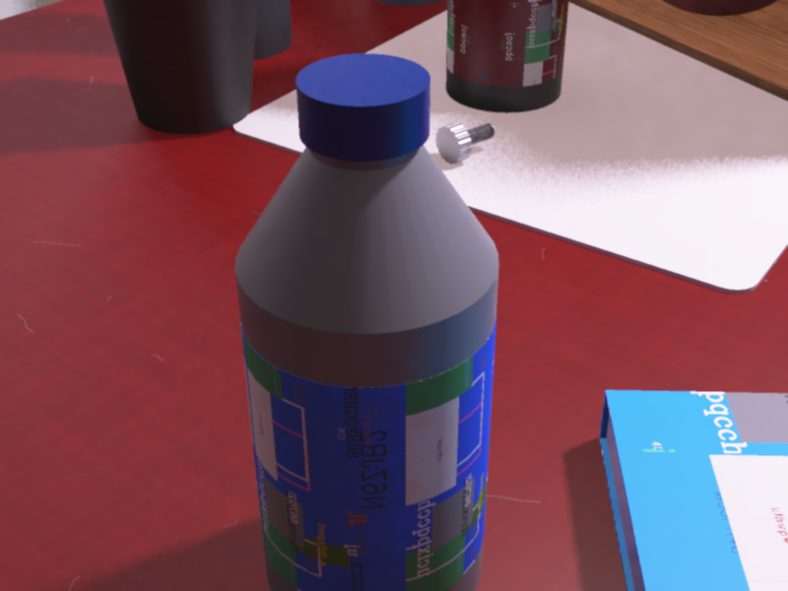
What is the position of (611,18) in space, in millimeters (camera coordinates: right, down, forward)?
(140, -179, 705)

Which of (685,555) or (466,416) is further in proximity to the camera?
(685,555)

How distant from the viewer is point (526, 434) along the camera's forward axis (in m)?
0.37

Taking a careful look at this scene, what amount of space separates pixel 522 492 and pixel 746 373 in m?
0.11

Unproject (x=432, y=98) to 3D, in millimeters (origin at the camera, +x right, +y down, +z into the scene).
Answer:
(22, -110, 606)

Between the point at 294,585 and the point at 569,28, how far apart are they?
489mm

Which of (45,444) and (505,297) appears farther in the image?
(505,297)

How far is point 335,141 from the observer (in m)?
0.24

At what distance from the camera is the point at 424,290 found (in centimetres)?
24.4

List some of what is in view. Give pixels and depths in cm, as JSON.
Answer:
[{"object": "bottle", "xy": [368, 345], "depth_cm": 24.3}]

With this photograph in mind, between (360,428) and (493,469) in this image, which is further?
(493,469)

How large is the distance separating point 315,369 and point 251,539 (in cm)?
10.6

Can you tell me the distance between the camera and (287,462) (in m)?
0.27

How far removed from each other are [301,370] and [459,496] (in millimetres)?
60

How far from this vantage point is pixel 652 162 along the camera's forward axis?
0.54 meters

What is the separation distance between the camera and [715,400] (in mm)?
356

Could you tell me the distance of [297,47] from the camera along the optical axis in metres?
0.68

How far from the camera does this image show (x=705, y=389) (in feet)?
1.29
